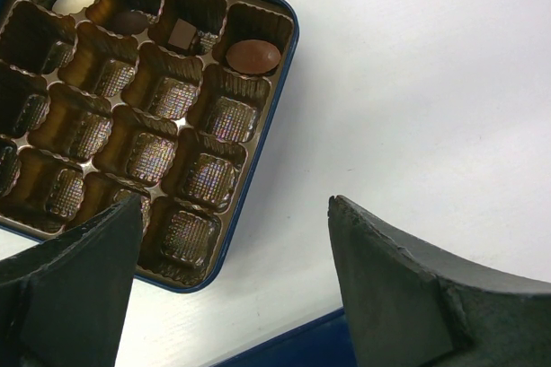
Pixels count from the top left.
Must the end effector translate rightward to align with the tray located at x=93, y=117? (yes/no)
No
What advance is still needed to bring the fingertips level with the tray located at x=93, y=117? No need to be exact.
12 cm
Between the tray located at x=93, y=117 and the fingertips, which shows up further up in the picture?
The tray located at x=93, y=117
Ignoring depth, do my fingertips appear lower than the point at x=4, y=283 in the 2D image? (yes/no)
No
